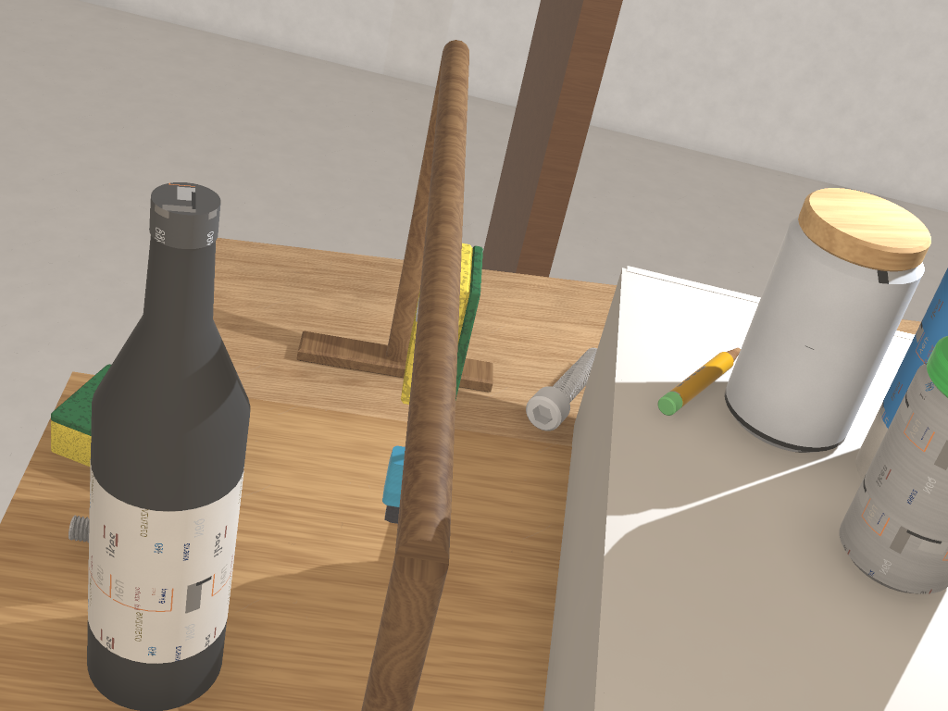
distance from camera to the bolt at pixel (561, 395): 935 millimeters
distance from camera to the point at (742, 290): 3058 millimeters
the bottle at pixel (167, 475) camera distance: 559 millimeters
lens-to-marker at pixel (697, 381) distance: 745 millimeters
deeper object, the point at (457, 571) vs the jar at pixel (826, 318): the point at (457, 571)
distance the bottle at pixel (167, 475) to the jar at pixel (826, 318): 368 millimeters
